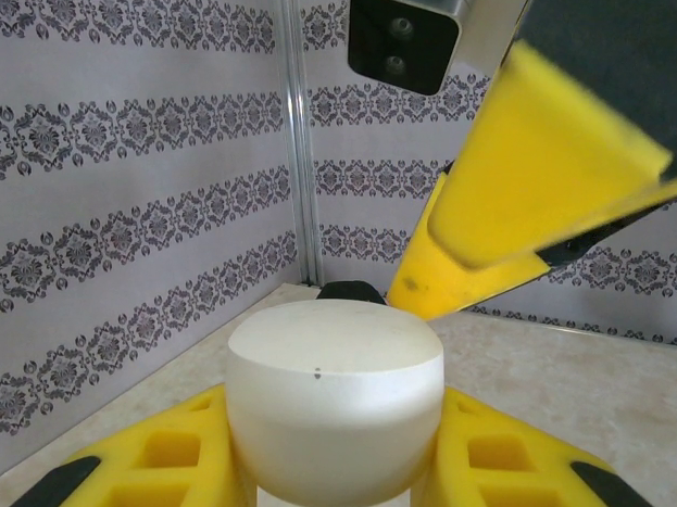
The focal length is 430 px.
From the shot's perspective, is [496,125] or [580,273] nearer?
[496,125]

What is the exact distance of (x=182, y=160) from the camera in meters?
0.63

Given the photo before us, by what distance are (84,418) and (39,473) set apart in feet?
0.28

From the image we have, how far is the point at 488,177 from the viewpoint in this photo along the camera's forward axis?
0.08 m

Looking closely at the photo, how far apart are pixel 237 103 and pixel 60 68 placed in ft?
0.94

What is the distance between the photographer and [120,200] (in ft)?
1.79

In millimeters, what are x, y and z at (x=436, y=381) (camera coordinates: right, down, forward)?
(16, 21, 69)

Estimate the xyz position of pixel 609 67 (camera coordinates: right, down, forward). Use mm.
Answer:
(46, -32, 73)

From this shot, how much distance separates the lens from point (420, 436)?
65 mm

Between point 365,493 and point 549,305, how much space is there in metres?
0.76

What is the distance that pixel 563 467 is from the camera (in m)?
0.06

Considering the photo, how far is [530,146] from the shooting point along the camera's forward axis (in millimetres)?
76

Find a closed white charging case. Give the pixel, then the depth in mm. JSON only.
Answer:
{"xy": [335, 406], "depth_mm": 60}

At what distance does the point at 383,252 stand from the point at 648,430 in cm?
50.6

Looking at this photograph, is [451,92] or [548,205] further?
[451,92]

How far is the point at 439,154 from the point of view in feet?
2.43

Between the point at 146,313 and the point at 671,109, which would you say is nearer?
the point at 671,109

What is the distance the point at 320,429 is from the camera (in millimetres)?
60
